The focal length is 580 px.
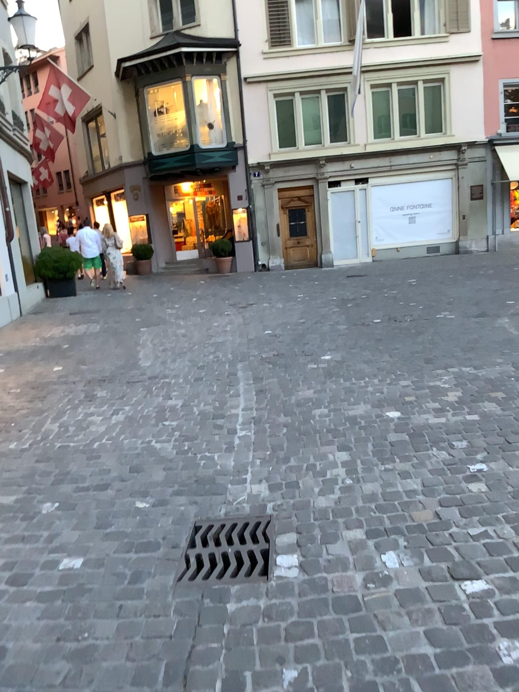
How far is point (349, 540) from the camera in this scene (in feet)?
7.86

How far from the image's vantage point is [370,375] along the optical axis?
15.4 feet

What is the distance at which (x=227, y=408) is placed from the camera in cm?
431

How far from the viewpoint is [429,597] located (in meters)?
1.98

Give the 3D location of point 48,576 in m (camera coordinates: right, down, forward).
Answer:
(-0.84, 0.95, 2.31)

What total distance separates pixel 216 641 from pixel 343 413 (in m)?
2.22

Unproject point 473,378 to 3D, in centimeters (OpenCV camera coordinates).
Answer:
(159, 30, 428)

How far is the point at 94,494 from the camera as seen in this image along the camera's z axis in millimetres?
3020

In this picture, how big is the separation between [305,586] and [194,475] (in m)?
1.22

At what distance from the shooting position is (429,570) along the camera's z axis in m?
2.12

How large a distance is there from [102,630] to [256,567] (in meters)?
0.63

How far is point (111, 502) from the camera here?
2.92 m

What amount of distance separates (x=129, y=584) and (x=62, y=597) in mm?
249

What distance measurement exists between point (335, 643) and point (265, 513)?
38.1 inches

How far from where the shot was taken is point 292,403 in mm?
4289

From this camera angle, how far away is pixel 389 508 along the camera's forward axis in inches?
103

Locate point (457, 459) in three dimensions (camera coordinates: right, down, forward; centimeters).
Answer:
(104, 63, 302)
